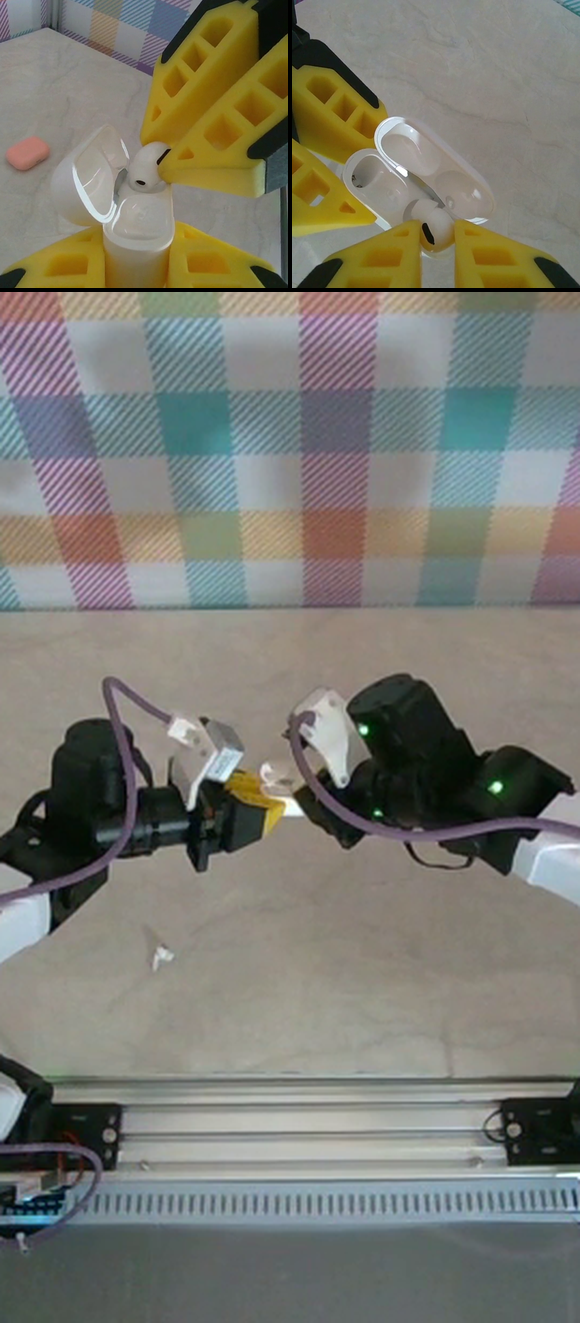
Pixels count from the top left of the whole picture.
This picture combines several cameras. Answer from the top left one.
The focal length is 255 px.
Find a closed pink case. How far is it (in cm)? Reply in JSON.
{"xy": [28, 153], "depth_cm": 37.3}
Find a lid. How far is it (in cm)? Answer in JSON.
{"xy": [89, 182], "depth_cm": 7.6}
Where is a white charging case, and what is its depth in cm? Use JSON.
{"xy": [138, 228], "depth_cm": 7.4}
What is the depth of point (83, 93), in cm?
54.9
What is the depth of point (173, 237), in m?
0.071
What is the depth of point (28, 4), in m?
0.677
